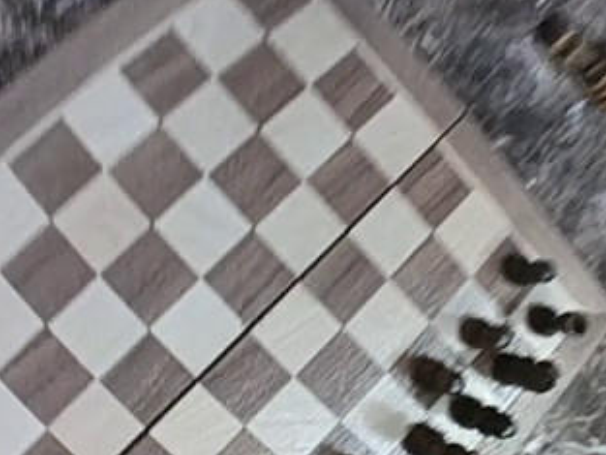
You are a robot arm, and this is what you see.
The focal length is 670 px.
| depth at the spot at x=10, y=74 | 11.1 inches |
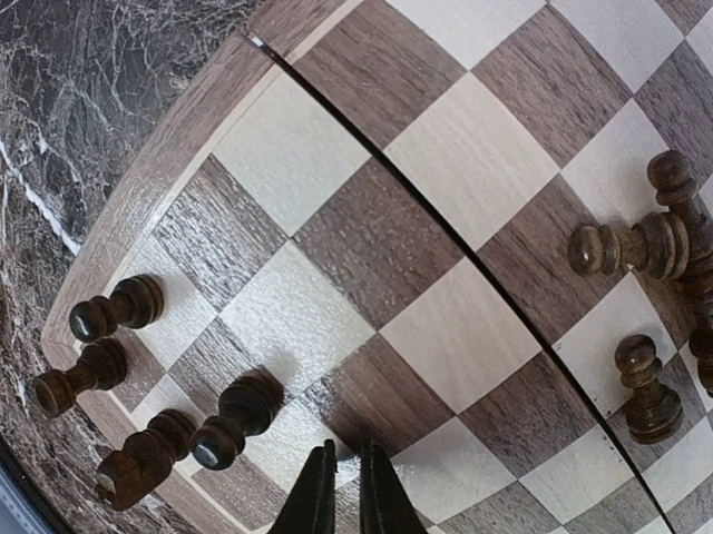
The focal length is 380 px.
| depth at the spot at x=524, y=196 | 3.1 inches |
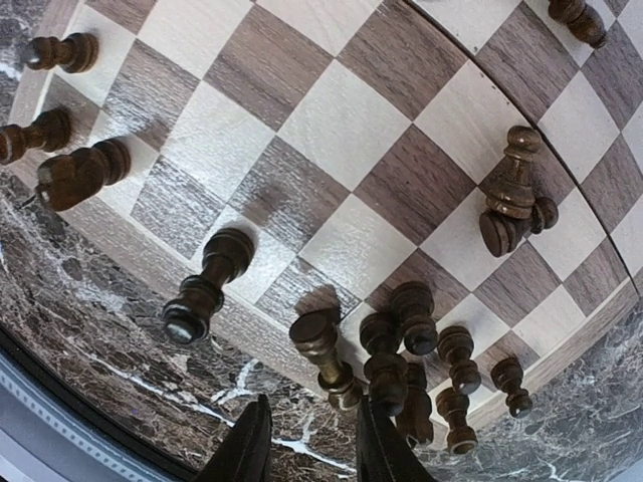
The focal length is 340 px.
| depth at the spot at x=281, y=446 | 8.6 inches |
